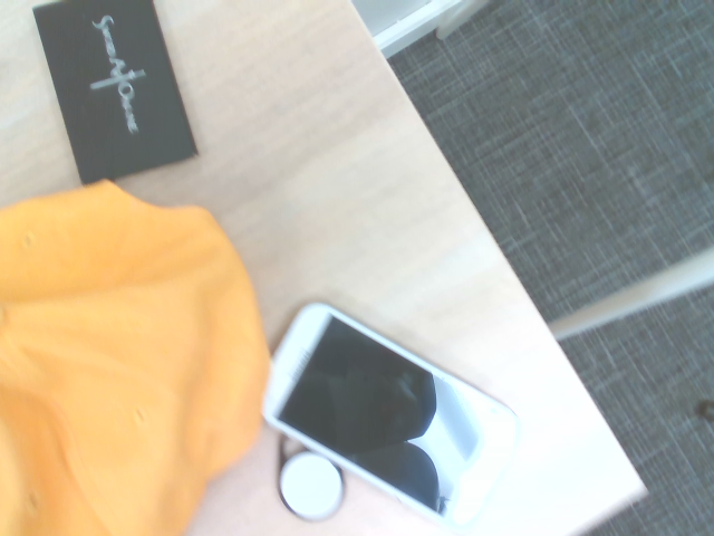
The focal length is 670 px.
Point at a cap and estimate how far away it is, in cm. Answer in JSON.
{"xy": [111, 369], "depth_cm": 26.8}
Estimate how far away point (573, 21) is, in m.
1.08
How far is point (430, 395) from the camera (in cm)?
35.0
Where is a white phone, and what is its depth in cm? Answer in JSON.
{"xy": [391, 412], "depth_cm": 34.9}
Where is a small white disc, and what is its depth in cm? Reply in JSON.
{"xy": [310, 488], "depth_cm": 34.9}
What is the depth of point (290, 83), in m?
0.36
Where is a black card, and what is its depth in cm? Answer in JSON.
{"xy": [111, 91], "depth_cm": 35.0}
